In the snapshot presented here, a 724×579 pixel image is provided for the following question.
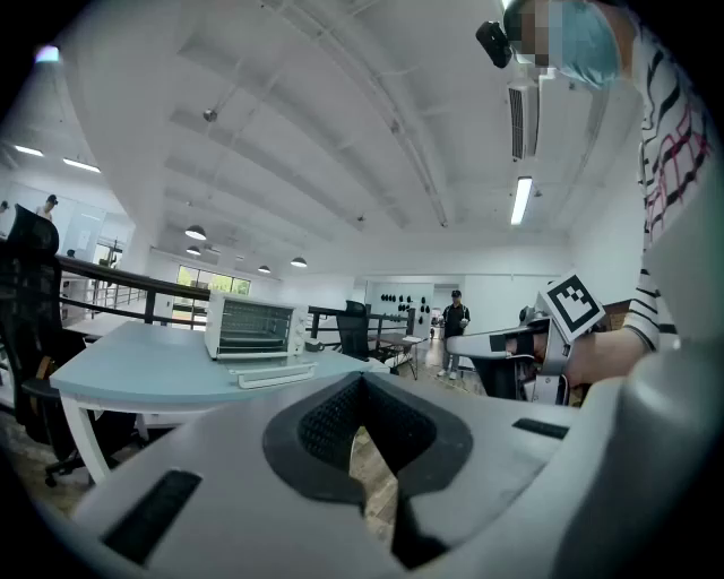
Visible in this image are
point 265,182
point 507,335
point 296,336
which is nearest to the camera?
point 507,335

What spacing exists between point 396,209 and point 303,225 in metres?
2.762

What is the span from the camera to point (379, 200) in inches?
142.18

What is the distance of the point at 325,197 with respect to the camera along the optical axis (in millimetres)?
3889

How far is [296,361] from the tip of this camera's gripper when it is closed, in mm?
770

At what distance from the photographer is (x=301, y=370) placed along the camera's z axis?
23.69 inches

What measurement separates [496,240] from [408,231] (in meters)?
2.290

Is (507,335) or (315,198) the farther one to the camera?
(315,198)

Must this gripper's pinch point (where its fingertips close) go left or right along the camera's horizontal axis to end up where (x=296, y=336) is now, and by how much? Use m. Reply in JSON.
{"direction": "left", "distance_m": 0.321}

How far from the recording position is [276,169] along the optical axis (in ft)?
9.678

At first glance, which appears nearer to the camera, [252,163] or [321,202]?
[252,163]

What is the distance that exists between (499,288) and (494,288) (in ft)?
0.333

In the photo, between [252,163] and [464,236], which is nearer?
[252,163]

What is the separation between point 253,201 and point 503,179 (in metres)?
5.512

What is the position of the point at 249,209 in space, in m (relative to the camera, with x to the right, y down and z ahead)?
(-3.122, -2.253, 4.071)

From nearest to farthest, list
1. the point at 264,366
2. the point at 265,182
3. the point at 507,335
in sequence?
the point at 507,335 < the point at 264,366 < the point at 265,182

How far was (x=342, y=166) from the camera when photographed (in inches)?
107.45

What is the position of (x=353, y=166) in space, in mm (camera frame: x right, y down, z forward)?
(-136, -2327, 2832)

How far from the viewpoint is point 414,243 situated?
177.32 inches

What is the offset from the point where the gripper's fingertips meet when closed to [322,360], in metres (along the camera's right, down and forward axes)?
(-0.206, 0.316, 0.741)

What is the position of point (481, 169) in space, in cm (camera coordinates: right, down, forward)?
(204.3, -205.2, 219.4)

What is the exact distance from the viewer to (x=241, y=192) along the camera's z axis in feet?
11.341

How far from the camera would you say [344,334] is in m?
1.795

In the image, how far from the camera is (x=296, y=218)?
4.687 meters

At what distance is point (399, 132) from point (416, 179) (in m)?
1.234

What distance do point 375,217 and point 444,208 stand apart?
1.788 meters

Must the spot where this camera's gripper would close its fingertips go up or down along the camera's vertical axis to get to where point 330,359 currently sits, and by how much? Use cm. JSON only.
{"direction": "down", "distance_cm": 33.1}
